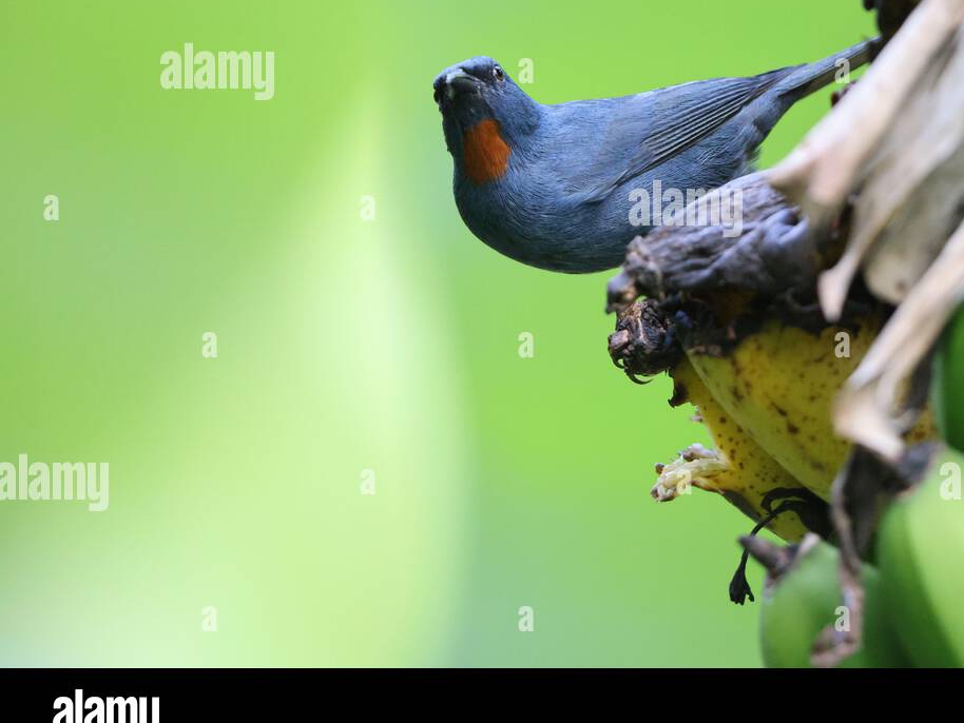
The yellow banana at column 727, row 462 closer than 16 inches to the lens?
no
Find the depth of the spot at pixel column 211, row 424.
It's about 86.6 centimeters away.
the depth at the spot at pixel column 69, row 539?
84.9 centimeters.
